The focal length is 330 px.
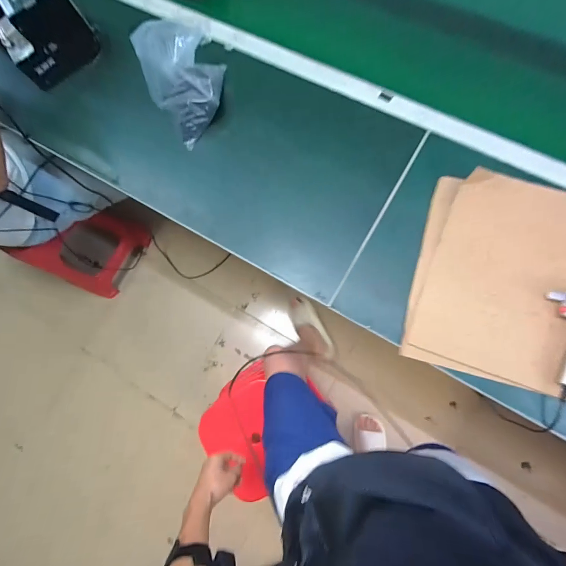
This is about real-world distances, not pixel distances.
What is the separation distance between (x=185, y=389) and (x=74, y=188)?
2.801ft

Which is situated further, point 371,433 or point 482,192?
point 371,433

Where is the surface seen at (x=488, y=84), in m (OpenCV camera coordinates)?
(0.444, -0.427, 0.746)

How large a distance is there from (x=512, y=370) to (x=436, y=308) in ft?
0.521

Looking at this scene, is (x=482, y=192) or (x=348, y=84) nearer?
(x=482, y=192)

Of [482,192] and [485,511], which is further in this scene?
[482,192]

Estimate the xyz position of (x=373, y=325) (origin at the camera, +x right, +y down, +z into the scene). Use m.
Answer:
(0.165, 0.081, 0.604)

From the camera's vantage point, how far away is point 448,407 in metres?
1.225

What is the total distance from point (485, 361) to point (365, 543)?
0.379 meters

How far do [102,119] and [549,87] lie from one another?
99.6 cm

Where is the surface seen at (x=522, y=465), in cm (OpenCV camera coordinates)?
(84.6, 65.1, 115.4)

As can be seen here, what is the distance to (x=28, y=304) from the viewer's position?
1437 millimetres

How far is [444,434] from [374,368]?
35.8 centimetres

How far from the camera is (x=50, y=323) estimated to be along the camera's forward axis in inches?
59.74

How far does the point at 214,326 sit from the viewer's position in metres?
1.390

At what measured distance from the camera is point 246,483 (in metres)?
0.802

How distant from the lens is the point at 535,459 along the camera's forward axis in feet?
3.729

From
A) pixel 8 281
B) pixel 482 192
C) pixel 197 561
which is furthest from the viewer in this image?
pixel 8 281

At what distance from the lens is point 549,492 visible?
3.673 ft

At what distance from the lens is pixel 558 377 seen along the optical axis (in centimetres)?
54.0

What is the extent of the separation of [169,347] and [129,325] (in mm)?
237

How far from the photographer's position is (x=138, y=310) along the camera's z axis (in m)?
1.499

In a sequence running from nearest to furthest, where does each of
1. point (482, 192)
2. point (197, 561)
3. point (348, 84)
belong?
point (197, 561) → point (482, 192) → point (348, 84)
